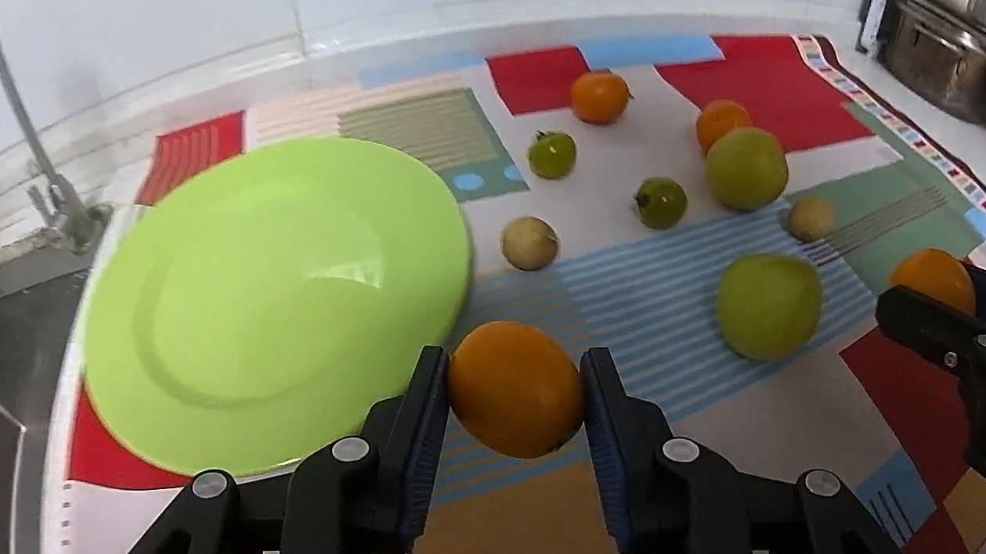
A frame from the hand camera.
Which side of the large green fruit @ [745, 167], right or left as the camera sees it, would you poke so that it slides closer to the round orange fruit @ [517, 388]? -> right
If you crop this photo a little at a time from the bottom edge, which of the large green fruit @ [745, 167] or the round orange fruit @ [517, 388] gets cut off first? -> the round orange fruit
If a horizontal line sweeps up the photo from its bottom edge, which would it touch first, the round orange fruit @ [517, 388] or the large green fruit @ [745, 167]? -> the round orange fruit
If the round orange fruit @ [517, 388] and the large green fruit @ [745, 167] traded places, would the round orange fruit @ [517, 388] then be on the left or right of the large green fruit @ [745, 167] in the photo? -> right
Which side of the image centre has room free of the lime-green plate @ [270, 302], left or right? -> right
